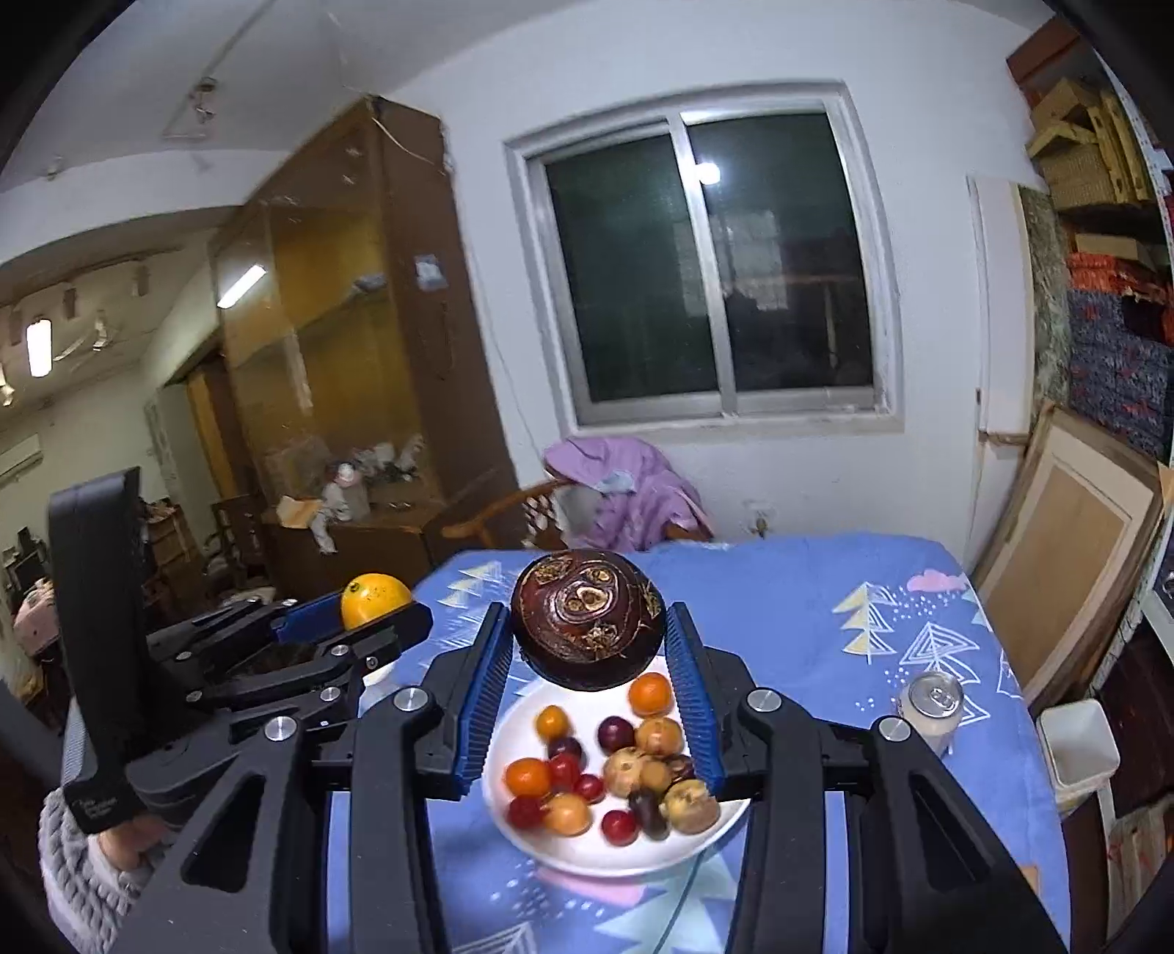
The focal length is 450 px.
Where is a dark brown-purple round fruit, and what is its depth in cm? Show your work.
Pixel: (588, 628)
Edges: (513, 621), (665, 621)
Apparent size = 665 - 513 = 152 px
Physical size ≈ 4.0 cm
Depth = focal length * physical size / apparent size = 450 * 4.0 / 152 = 11.8 cm
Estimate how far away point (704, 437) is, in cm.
144.8
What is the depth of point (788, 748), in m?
0.062
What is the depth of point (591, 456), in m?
1.293
